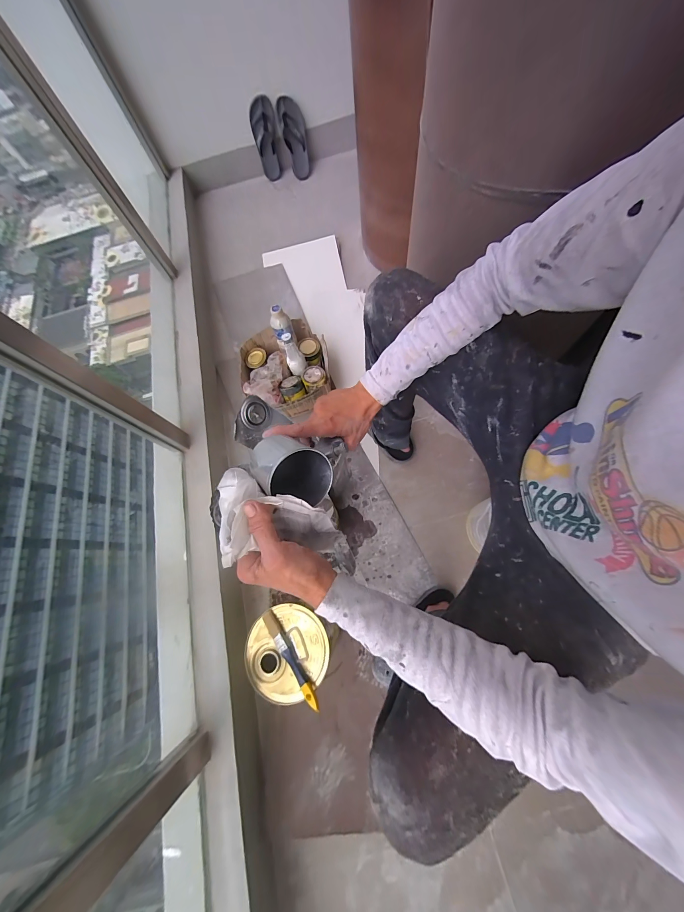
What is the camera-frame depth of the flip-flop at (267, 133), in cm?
126.3
